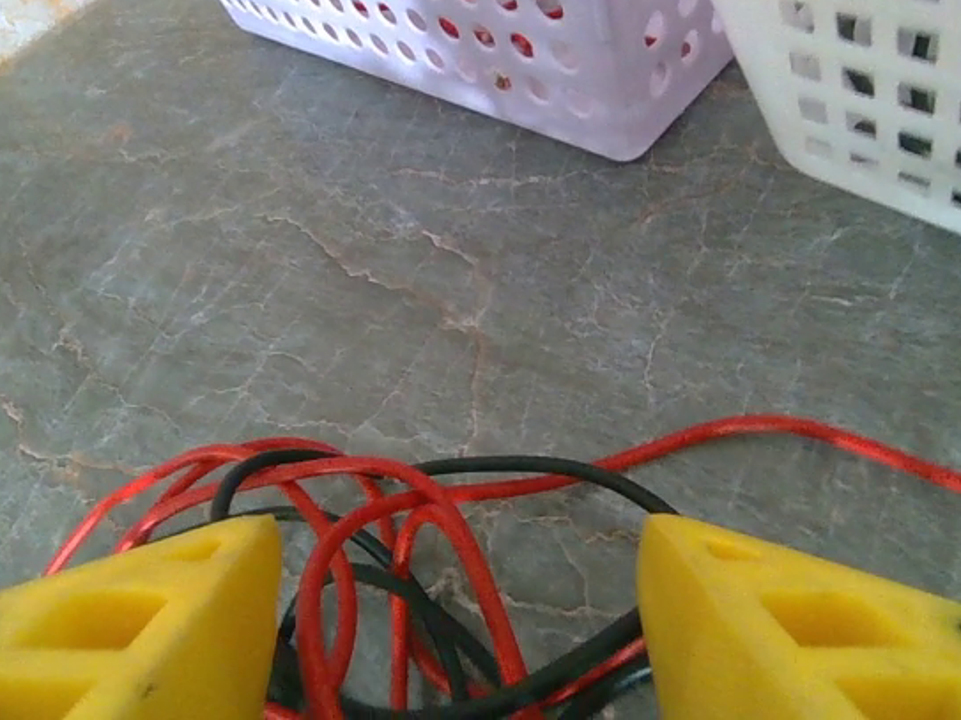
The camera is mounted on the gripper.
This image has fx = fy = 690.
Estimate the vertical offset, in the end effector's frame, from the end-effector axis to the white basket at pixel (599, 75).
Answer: Up 4.5 centimetres.
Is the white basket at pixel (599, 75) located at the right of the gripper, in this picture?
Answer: Yes.
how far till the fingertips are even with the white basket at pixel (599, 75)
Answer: 11.0 centimetres.
